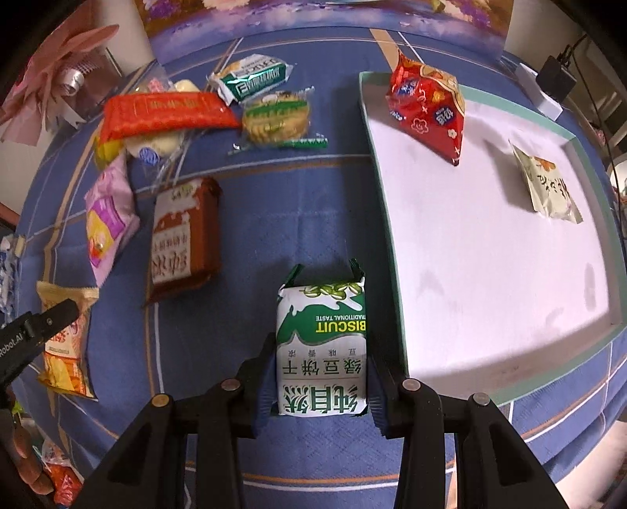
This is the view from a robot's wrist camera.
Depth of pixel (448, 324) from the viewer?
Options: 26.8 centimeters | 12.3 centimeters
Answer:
12.3 centimeters
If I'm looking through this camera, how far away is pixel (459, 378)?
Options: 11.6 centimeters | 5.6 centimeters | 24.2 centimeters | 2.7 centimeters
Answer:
11.6 centimeters
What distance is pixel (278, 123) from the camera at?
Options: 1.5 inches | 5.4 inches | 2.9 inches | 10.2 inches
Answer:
5.4 inches
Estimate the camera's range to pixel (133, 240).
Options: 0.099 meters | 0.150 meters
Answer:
0.150 meters
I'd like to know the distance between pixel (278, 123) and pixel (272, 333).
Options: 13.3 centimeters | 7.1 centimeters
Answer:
13.3 centimeters
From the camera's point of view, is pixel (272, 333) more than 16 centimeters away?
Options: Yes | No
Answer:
No
